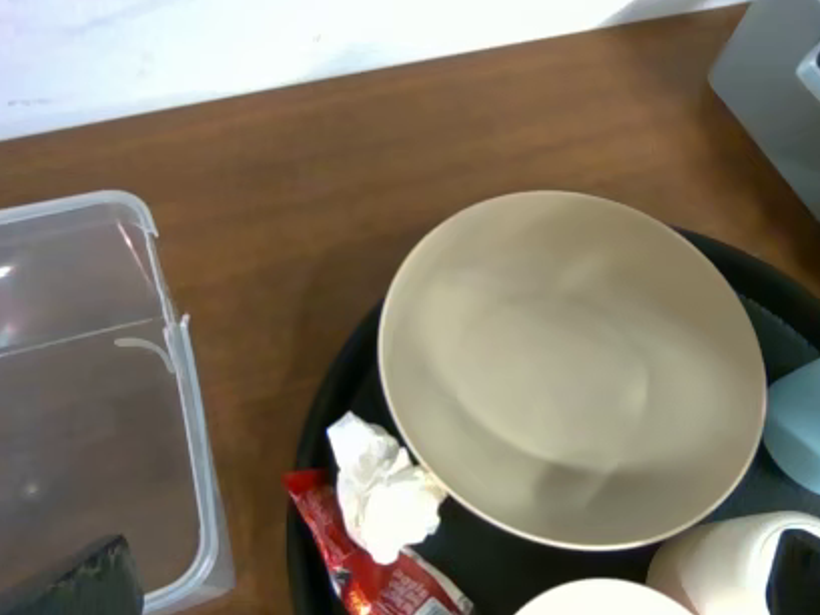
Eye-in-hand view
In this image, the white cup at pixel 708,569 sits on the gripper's right.
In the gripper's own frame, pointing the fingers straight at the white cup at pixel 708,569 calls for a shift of 110 millimeters right and 144 millimeters down.
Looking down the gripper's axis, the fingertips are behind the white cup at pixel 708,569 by 141 millimeters.
